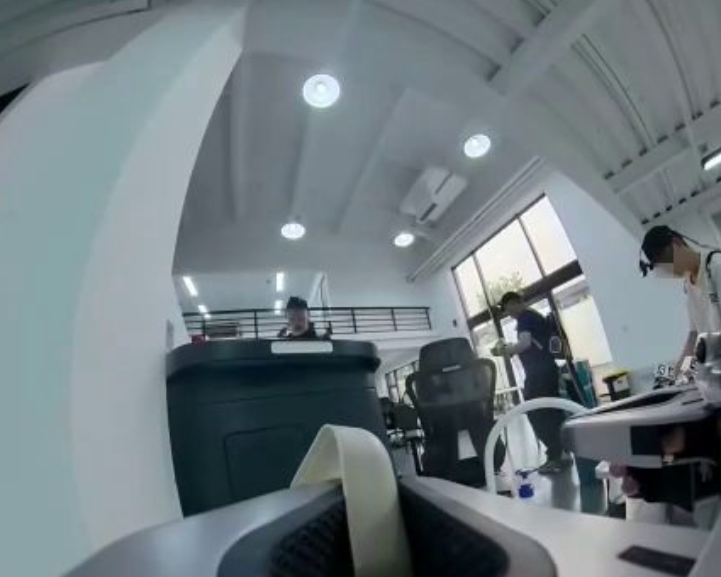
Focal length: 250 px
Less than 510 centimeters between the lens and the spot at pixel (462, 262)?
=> No.
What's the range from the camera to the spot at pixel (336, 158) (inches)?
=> 207.4 inches.
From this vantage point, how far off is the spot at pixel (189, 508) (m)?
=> 0.297 meters.
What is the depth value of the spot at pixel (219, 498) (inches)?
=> 12.7 inches.
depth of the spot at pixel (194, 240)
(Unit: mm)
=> 5702 millimeters.
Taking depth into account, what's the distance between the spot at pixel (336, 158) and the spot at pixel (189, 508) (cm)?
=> 584.5 centimeters.
